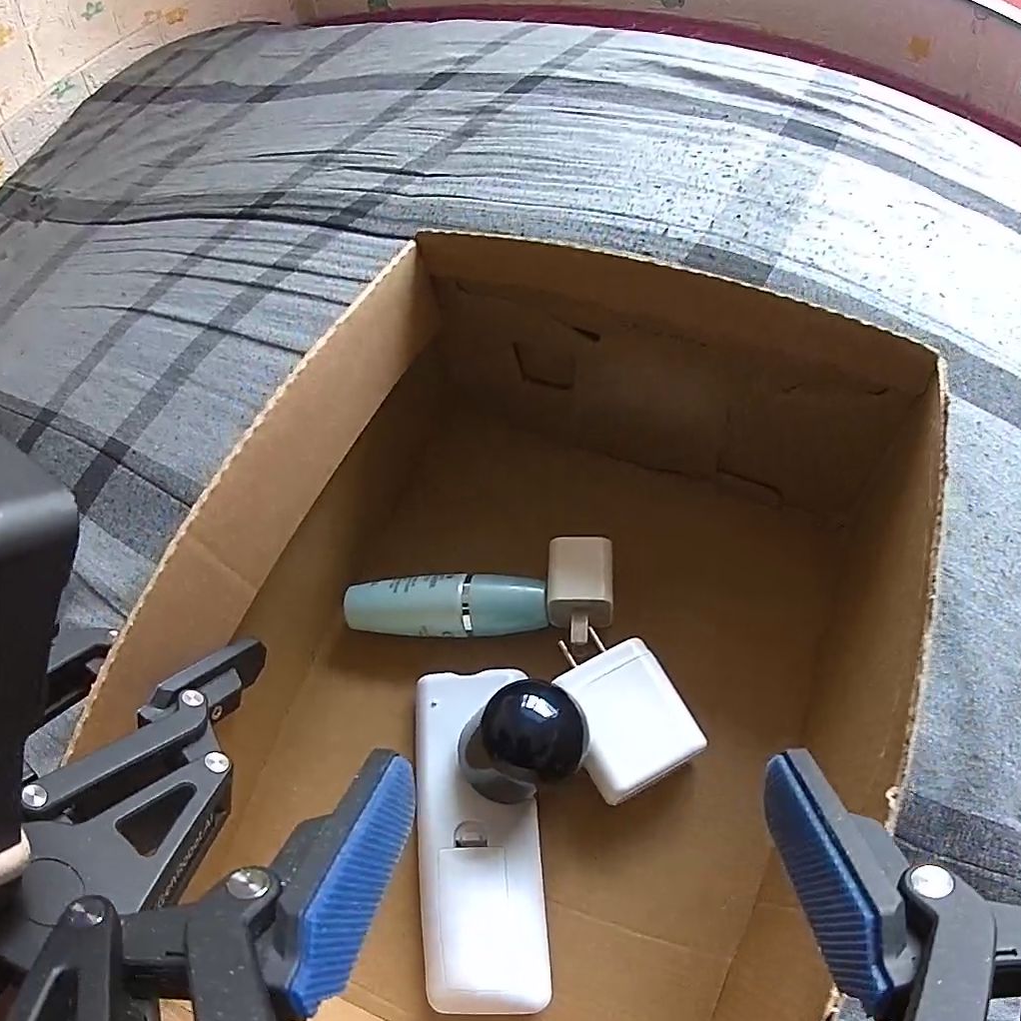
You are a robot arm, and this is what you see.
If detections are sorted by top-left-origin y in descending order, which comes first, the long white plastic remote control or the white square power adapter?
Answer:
The long white plastic remote control
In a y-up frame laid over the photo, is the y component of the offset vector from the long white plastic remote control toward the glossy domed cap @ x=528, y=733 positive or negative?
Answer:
Positive
